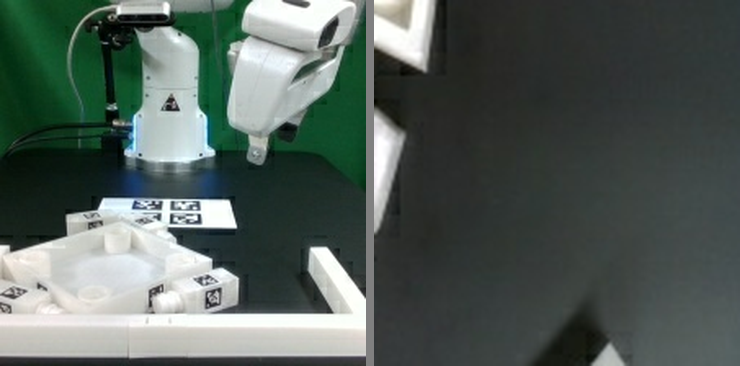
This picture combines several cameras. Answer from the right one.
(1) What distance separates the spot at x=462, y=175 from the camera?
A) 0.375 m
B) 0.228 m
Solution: B) 0.228 m
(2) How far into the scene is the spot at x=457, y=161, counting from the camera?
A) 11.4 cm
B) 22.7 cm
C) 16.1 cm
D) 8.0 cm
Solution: B) 22.7 cm
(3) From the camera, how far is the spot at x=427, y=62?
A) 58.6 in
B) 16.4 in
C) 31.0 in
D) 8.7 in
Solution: D) 8.7 in
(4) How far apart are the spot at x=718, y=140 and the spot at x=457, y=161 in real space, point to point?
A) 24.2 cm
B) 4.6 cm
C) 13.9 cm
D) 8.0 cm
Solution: C) 13.9 cm
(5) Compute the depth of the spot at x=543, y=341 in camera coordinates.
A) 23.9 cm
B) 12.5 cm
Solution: A) 23.9 cm
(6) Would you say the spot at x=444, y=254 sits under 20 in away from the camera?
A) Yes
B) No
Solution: A) Yes
